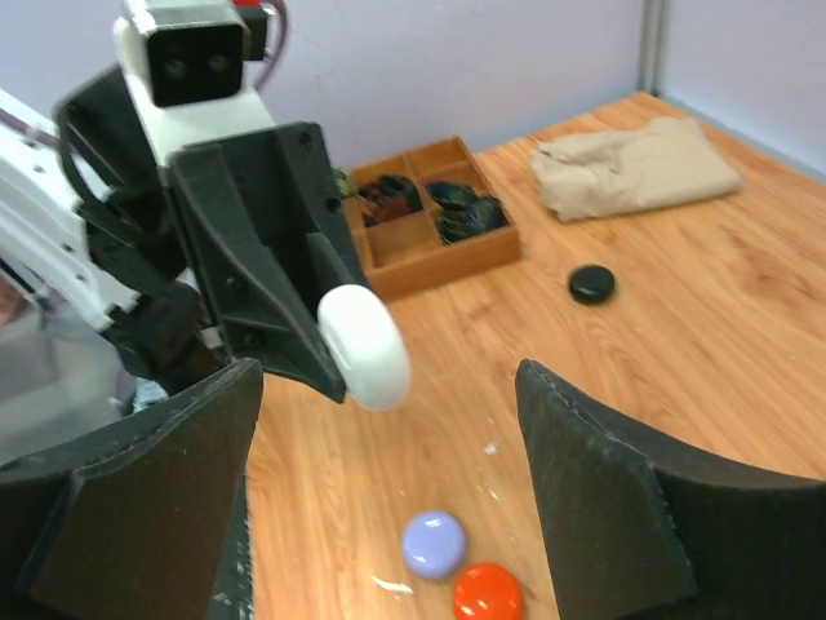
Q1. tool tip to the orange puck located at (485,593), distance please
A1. approximately 27.3 cm

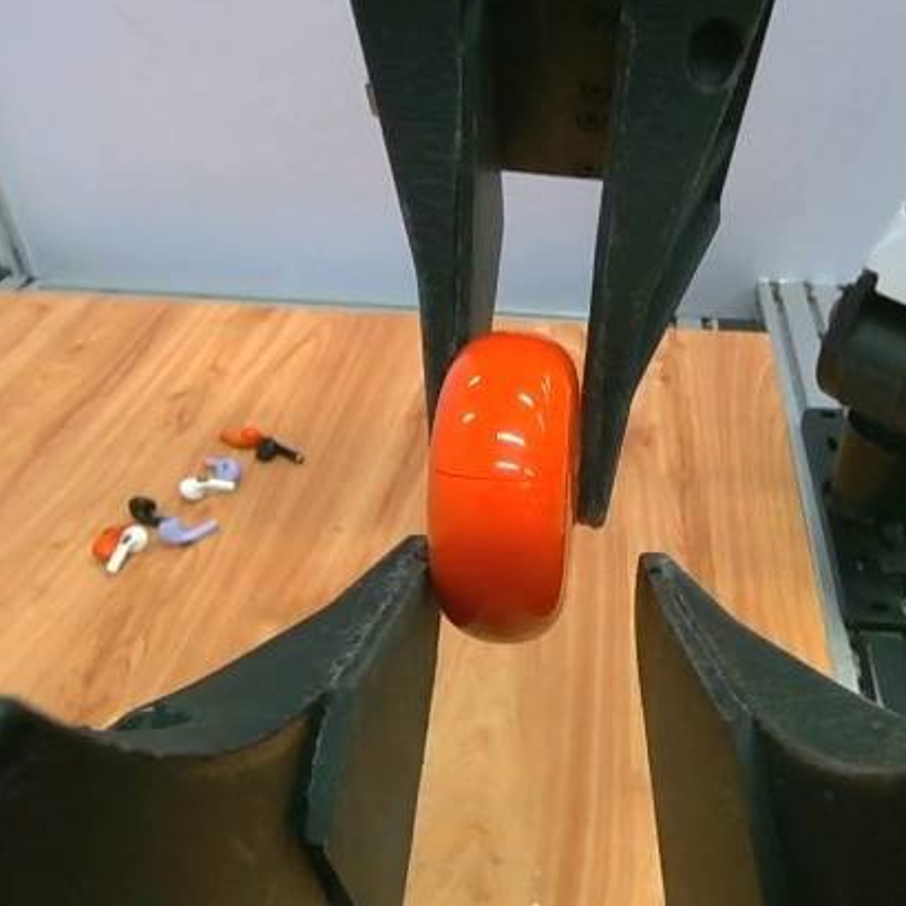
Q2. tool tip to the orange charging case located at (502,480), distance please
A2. approximately 3.5 cm

